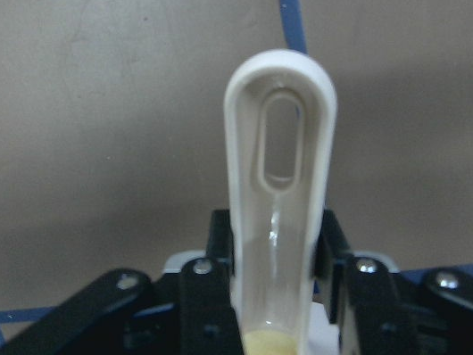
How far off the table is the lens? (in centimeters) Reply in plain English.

The camera is at 22.2 centimetres.

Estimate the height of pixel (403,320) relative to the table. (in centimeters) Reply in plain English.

Its height is 14.6 centimetres.

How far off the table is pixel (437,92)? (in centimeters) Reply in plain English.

Its height is 0.0 centimetres.

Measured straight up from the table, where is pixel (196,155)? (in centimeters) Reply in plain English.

It's 0.0 centimetres up.

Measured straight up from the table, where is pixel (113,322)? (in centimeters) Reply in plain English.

Its height is 14.7 centimetres.

